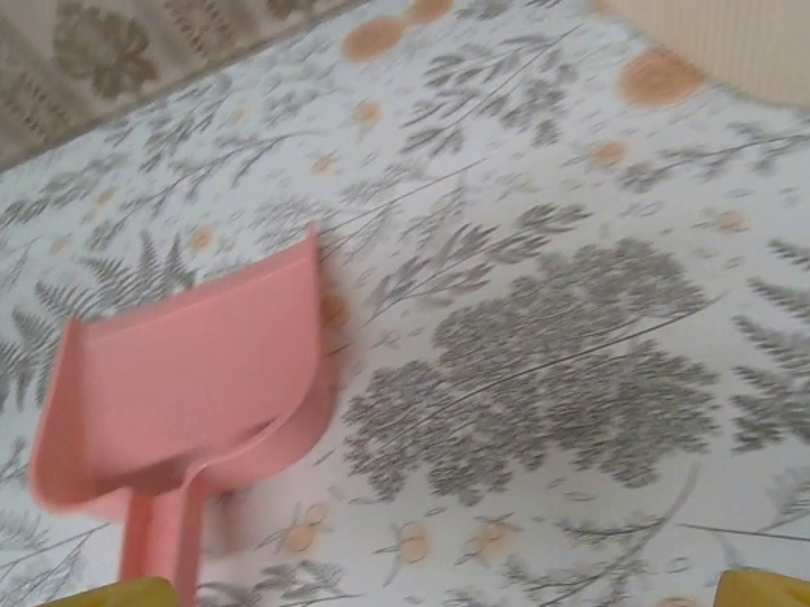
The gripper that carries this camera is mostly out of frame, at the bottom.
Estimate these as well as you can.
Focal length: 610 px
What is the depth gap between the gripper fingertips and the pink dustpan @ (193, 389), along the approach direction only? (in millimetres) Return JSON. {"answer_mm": 189}
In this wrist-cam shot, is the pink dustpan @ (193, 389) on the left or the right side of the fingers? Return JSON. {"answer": "left"}
